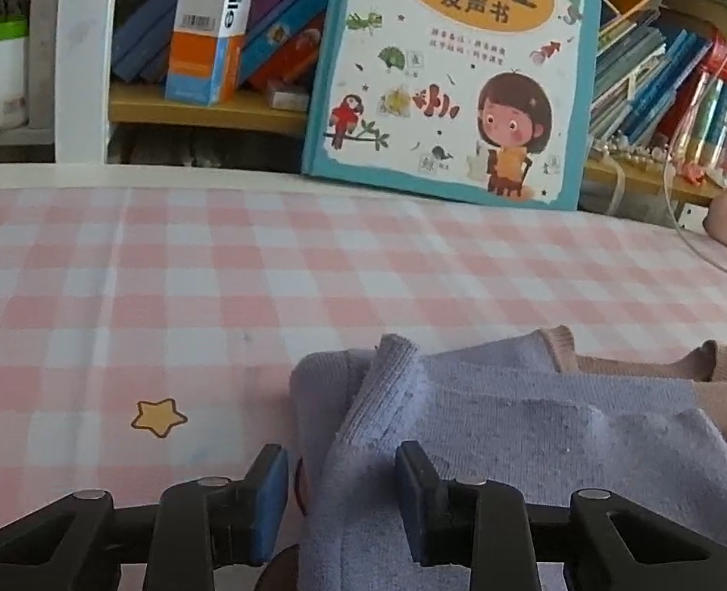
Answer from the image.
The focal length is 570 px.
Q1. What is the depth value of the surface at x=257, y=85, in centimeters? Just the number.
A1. 47.3

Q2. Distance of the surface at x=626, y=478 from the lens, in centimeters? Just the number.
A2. 18.0

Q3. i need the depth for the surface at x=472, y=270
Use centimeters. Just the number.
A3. 35.5

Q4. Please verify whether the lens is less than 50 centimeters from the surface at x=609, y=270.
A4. Yes

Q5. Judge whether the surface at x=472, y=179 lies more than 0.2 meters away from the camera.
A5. Yes

